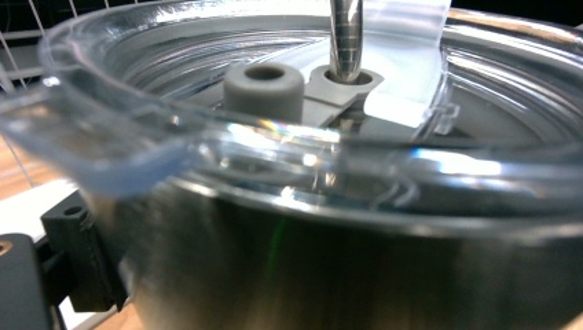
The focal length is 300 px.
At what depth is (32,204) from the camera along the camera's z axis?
24.5cm
